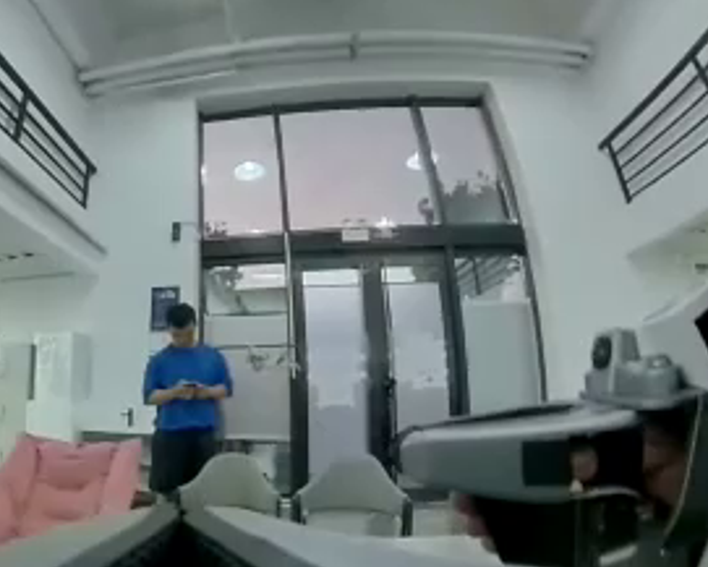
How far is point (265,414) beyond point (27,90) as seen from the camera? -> It's 1.31 meters farther away.
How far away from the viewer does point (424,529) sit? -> Roughly 3.07 meters from the viewpoint.
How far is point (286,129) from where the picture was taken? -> I'd estimate 4.60 meters.
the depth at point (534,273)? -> Around 4.54 meters.
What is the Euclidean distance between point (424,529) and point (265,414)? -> I'd say 1.73 meters.
